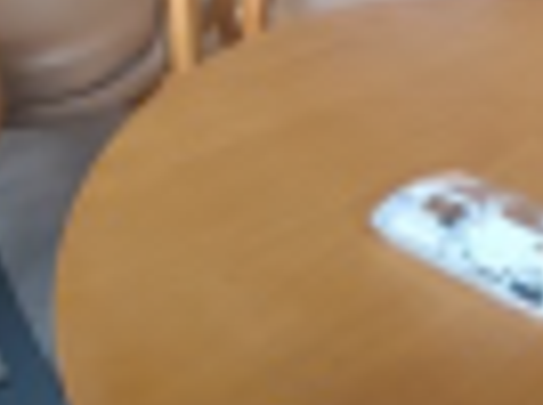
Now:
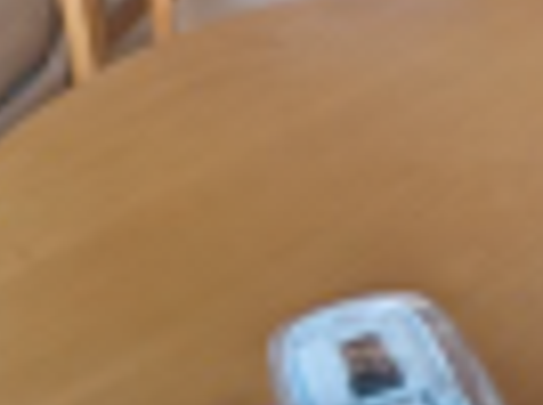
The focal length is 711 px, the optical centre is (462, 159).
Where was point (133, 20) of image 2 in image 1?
[209, 27]
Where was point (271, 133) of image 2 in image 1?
[398, 74]
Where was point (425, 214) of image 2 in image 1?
[506, 119]
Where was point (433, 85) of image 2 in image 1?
[503, 54]
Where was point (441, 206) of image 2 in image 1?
[516, 116]
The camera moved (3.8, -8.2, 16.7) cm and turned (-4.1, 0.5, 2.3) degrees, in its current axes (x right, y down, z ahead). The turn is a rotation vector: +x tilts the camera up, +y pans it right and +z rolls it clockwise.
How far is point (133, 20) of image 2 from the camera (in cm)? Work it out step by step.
Same point in image 1: (209, 27)
Lens distortion: too large to triangulate
Depth: about 98.0 cm
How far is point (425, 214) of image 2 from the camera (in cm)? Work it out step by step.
Same point in image 1: (506, 119)
Lens distortion: small
With the camera's turn undone = (506, 119) rotated by (4.1, -0.5, -2.3) degrees = (497, 66)
Parallax in y = 66 - 214 = -148 px
Pixels from centre = 66 - 159 = -93 px
Depth = (focal length * move down - pixels from centre * move ahead) / parallax = (711 * (-8.2) - (-93) * 16.7) / (-148) = (-5830.2 - (-1553.1)) / (-148) = -4277.1 / (-148) = 28.9 cm
